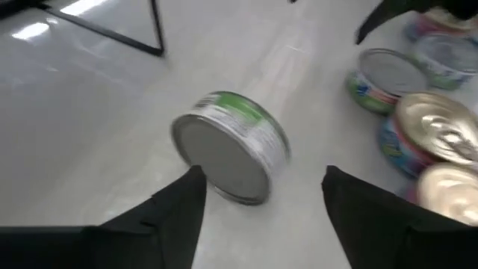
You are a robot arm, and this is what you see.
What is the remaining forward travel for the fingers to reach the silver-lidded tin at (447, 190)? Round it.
7 centimeters.
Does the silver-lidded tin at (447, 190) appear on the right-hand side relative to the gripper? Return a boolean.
True
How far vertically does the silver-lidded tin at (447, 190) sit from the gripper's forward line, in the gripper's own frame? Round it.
5 centimeters down.
